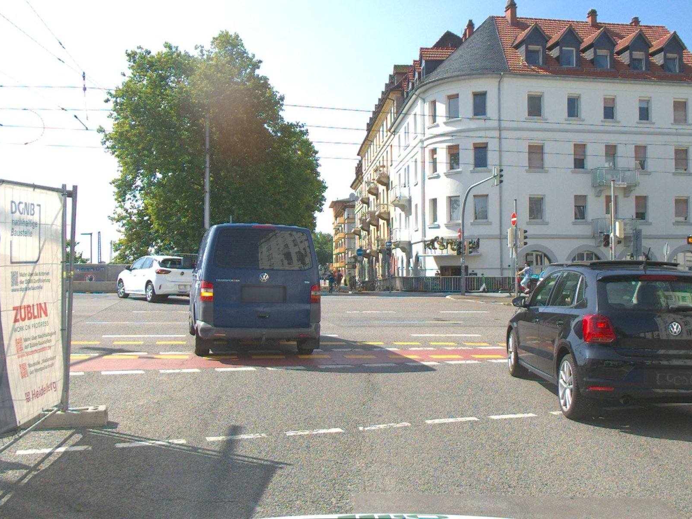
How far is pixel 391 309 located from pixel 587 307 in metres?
14.6

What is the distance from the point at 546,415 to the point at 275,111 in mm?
47388

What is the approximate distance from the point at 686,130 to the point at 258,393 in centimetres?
5074

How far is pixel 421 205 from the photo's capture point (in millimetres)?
51806

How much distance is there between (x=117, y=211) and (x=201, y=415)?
44614 millimetres

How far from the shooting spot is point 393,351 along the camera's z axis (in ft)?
38.1

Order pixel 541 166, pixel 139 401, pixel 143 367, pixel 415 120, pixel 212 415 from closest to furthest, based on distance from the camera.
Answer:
pixel 212 415, pixel 139 401, pixel 143 367, pixel 541 166, pixel 415 120

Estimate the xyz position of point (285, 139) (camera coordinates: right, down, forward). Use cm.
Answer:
(-405, -763, 4646)

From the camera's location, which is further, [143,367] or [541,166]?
[541,166]

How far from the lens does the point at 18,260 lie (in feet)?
17.2

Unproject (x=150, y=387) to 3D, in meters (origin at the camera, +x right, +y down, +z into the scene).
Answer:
(-2.19, 1.37, 7.87)

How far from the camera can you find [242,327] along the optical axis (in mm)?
9742

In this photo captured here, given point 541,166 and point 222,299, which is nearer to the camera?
point 222,299

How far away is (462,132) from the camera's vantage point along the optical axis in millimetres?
48173

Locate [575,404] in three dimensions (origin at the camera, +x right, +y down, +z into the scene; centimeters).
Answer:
(216, 130, 657)

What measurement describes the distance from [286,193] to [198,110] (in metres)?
7.81

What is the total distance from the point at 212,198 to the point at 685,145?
33960 millimetres

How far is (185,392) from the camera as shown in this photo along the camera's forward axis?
7589 mm

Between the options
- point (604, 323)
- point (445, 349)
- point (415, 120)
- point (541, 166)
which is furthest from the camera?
point (415, 120)

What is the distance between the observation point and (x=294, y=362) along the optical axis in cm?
1007

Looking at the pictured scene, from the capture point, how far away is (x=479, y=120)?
47823 mm

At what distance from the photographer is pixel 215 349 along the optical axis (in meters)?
9.97

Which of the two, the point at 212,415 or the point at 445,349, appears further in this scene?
the point at 445,349
